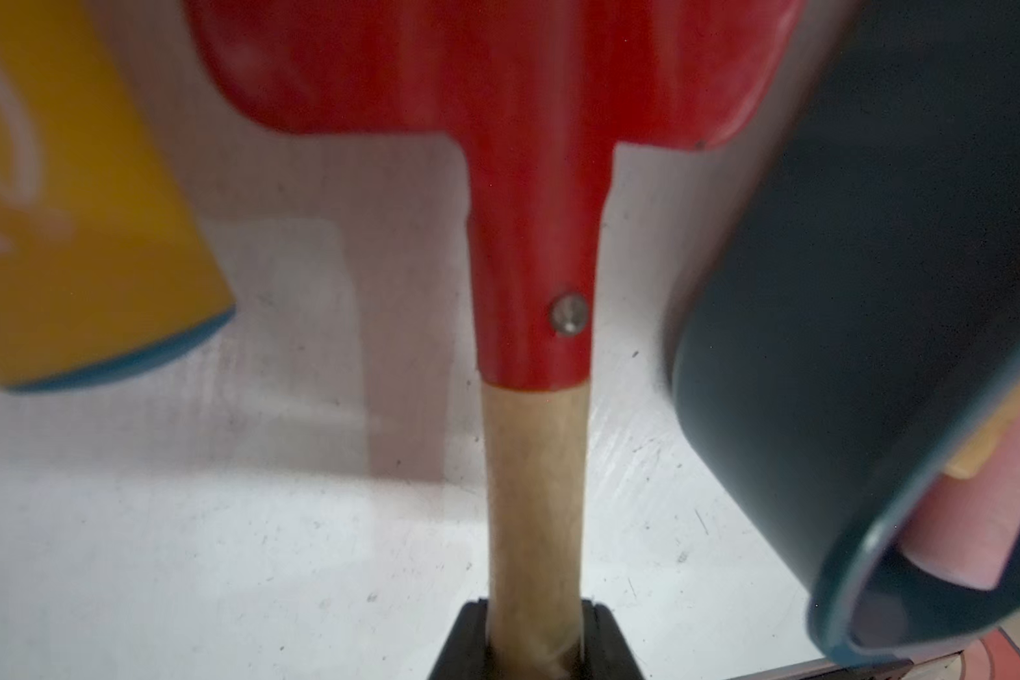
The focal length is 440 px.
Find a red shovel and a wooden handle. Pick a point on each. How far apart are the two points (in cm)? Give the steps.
Red shovel: pixel (612, 76), depth ≈ 5.6 cm
Wooden handle: pixel (535, 423), depth ≈ 6.4 cm
Difference in the image plane ≈ 4.3 cm
Depth difference = 6.4 - 5.6 = 0.8 cm
Straight-line distance = √(difference in the image plane² + depth difference²) = √(4.3² + 0.8²) = 4.4 cm
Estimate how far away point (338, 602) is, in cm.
12.3
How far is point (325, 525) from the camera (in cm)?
10.9
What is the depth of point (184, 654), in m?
0.113
